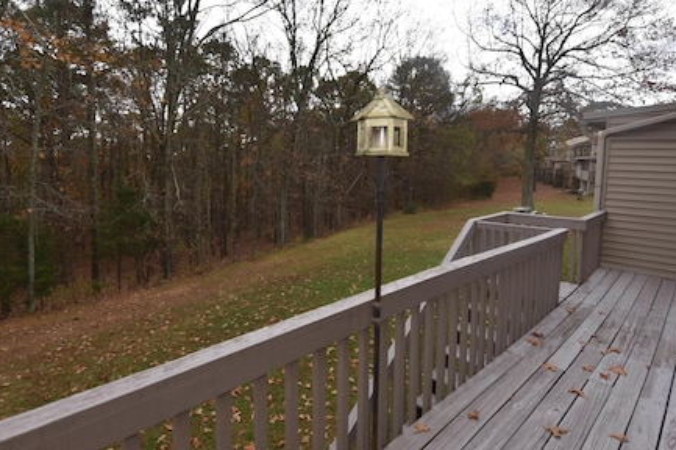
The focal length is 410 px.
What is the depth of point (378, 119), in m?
1.779
